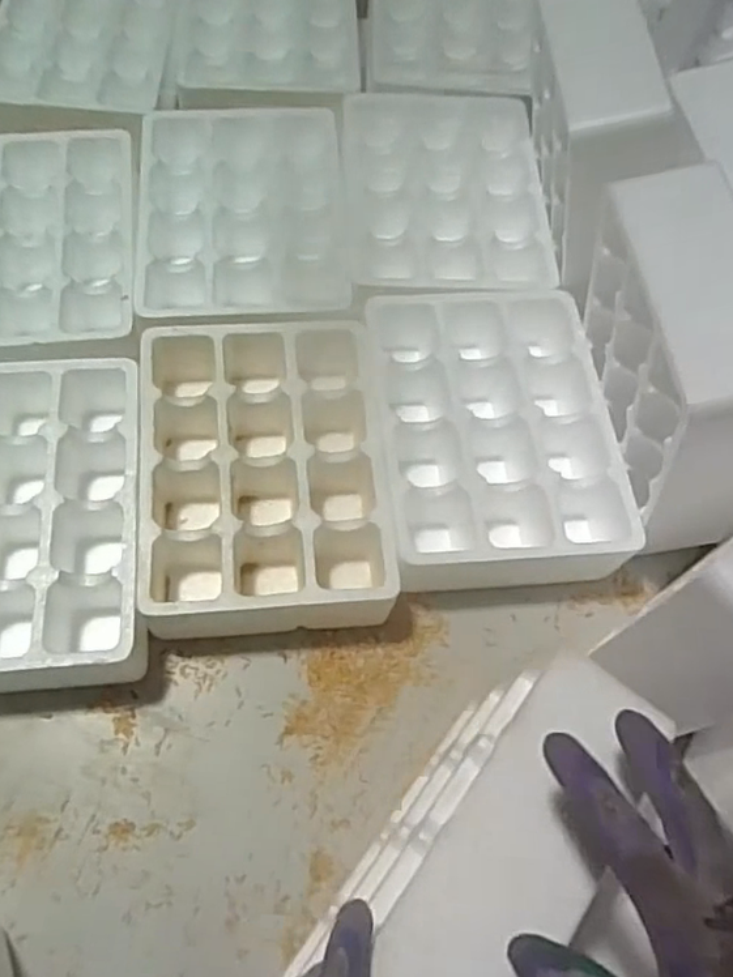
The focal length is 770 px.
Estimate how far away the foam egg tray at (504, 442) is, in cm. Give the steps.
Edges: (504, 291), (504, 587)
Physical span ≈ 24.2 cm
Span in pixels = 587 − 291 = 296 px
Distance = focal length × physical span ÷ span in pixels = 770 × 24.2 ÷ 296 = 63.0 cm
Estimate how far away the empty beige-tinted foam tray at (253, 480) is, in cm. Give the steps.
Edges: (267, 323), (267, 634)
Physical span ≈ 24.5 cm
Span in pixels = 634 − 323 = 311 px
Distance = focal length × physical span ÷ span in pixels = 770 × 24.5 ÷ 311 = 60.7 cm
